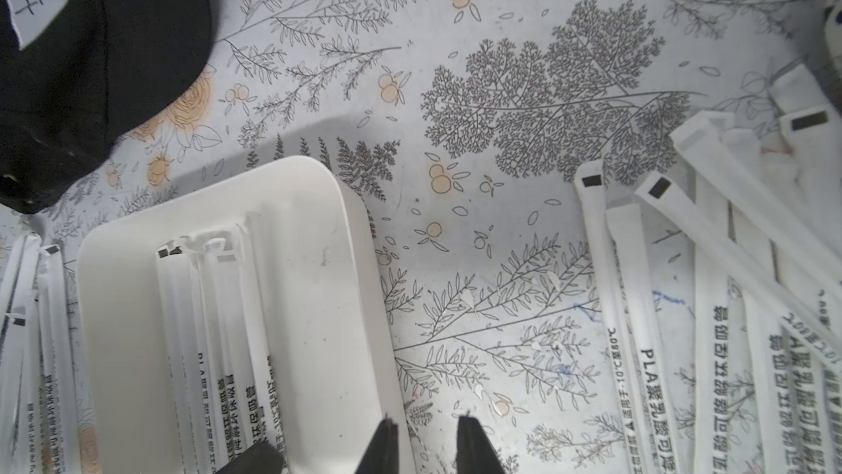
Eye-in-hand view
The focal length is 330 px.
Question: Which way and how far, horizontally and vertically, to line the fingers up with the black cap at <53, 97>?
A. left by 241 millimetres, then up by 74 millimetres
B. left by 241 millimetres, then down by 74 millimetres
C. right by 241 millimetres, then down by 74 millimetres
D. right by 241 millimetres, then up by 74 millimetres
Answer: A. left by 241 millimetres, then up by 74 millimetres

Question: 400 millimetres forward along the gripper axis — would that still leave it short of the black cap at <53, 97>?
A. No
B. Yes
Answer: A. No

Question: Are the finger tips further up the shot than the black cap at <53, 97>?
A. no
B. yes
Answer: A. no

